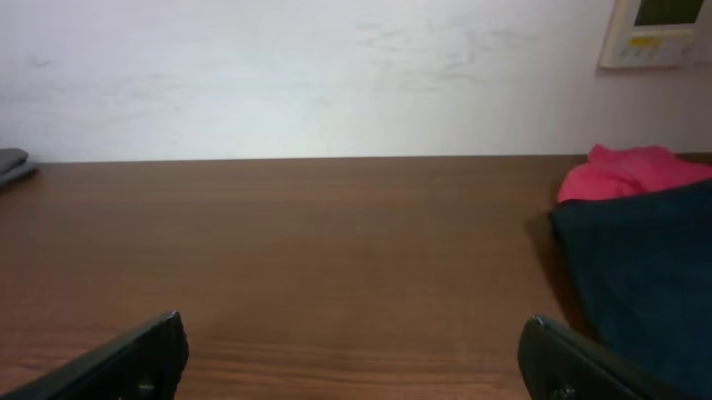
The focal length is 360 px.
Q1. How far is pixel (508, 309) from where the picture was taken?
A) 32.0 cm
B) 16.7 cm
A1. A)

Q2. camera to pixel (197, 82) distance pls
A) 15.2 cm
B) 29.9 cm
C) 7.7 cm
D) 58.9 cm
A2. D)

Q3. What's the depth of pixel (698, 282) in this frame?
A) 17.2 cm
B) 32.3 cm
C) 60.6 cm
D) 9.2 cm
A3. B)

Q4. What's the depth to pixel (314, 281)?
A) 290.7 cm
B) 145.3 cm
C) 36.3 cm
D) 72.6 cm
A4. C)

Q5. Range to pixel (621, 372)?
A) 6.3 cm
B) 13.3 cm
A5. A)

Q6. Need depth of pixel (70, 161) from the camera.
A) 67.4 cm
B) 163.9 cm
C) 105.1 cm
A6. A)

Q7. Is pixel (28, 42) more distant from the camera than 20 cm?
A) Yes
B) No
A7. A)

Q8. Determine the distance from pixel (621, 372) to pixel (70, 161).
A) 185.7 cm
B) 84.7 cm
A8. B)

